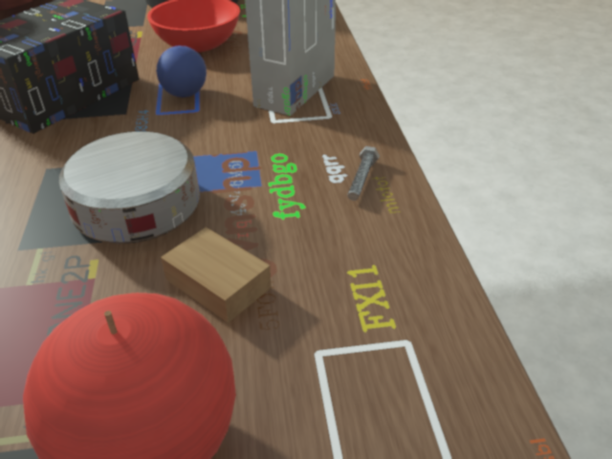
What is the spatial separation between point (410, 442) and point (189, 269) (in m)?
0.15

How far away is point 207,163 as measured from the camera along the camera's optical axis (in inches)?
17.30

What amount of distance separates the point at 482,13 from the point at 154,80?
7.955 ft

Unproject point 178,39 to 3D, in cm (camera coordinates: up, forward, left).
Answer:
(18.1, 56.5, 12.2)

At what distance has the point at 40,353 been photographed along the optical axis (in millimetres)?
224

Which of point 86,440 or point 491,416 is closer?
point 86,440

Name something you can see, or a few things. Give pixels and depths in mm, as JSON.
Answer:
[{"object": "can", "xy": [130, 186], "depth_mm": 358}, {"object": "bolt", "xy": [362, 171], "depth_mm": 412}]

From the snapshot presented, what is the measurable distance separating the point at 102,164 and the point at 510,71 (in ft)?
6.84

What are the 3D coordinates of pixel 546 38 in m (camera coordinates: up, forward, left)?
(0.777, 2.410, -0.980)

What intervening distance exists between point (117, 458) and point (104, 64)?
0.39 metres

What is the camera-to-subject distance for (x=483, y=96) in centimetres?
203.8

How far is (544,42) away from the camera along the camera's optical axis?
7.812 feet

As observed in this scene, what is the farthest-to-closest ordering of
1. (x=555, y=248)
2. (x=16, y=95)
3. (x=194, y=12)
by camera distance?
(x=555, y=248) > (x=194, y=12) > (x=16, y=95)

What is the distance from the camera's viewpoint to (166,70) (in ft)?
1.61

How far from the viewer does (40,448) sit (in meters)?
0.21

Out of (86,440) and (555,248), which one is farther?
(555,248)

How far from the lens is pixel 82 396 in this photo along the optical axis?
0.20 meters

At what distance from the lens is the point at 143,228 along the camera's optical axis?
0.36m
